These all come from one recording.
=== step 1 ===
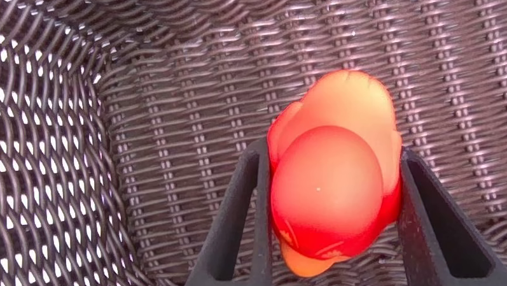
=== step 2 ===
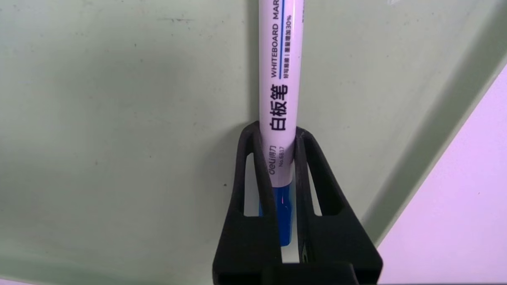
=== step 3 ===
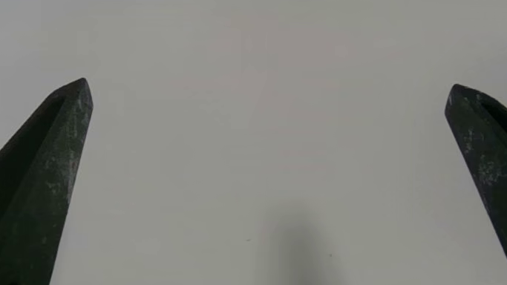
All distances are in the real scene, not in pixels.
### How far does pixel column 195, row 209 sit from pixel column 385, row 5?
7.1 inches.

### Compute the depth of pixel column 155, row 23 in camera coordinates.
12.1 inches.

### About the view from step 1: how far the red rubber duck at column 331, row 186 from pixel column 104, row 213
6.0 inches.

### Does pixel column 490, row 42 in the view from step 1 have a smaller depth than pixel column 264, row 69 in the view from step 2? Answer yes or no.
No.

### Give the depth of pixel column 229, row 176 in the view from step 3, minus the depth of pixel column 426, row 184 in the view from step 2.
3.4 inches.

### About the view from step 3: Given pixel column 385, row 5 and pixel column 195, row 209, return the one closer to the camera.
Pixel column 195, row 209.

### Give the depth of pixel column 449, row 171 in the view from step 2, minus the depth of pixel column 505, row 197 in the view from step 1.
-1.9 inches.

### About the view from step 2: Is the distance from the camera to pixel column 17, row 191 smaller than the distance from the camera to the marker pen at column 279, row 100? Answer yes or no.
No.

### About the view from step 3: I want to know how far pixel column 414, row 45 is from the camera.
10.6 inches.

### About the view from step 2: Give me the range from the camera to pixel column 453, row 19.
3.8 inches.

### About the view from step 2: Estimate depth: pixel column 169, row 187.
5.2 inches.

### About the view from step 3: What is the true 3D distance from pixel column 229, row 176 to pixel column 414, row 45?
5.2 inches.

